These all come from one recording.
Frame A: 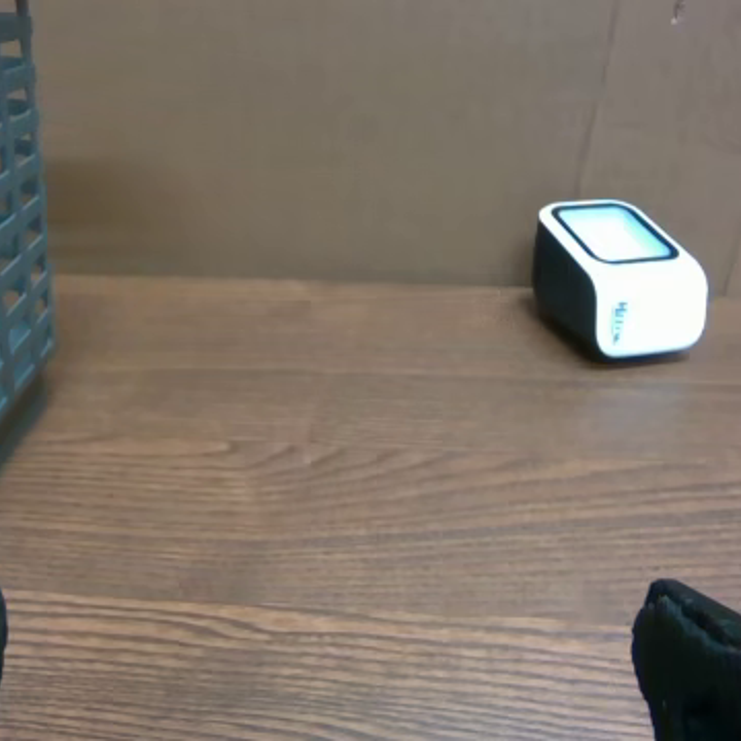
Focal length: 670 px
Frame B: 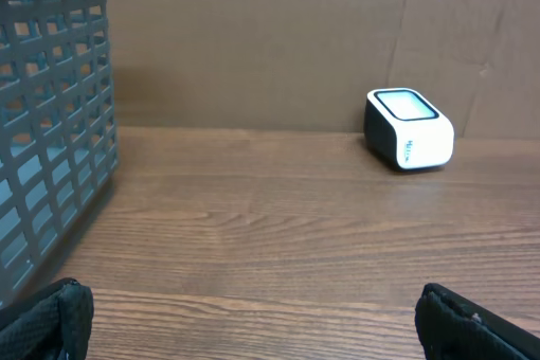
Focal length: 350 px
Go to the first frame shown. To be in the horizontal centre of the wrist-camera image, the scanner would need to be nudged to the left.
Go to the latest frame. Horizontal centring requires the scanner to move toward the left.
